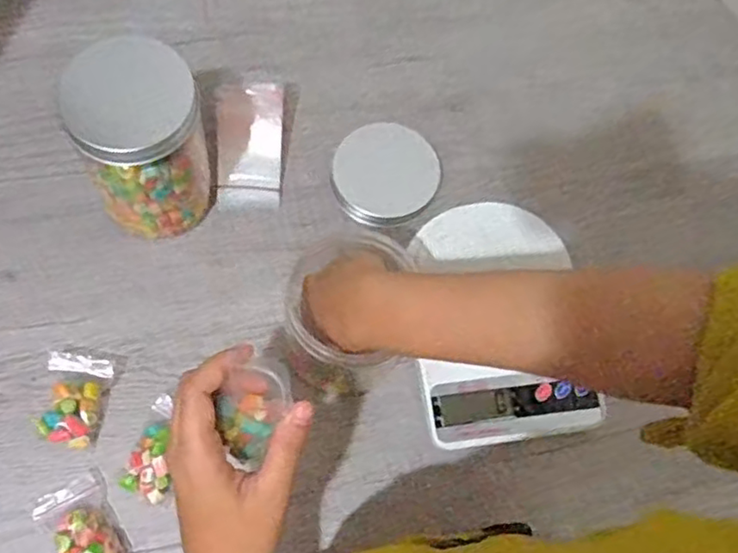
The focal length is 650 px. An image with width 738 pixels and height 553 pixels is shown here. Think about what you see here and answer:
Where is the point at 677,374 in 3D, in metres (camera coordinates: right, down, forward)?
(0.130, 0.045, 0.301)

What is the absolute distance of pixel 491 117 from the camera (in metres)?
0.617

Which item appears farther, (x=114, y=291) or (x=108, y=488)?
(x=114, y=291)

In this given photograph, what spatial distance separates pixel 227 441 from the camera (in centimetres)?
33.2

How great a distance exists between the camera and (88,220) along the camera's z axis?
51.8 cm

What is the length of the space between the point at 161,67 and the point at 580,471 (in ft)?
1.300

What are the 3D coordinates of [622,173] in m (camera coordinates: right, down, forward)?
(0.212, -0.084, 0.614)

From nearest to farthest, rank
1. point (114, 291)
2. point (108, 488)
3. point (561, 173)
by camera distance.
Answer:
1. point (108, 488)
2. point (114, 291)
3. point (561, 173)

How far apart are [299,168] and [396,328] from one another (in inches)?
9.31

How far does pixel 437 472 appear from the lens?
0.481 m

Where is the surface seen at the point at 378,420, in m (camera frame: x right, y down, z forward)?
(0.005, 0.110, 0.482)

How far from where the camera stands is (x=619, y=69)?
65.2 cm

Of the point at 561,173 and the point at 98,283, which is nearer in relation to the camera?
the point at 98,283

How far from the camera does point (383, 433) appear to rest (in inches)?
18.92

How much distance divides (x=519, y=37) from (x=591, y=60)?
0.221ft

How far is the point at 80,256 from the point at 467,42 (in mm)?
396

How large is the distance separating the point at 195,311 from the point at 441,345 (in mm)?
224

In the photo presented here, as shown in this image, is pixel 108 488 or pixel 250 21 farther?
pixel 250 21

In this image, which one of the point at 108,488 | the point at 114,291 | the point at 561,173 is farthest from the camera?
the point at 561,173

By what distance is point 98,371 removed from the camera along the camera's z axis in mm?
454

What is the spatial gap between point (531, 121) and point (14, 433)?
1.651ft

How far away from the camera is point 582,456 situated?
0.472m

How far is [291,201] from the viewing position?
1.776 feet
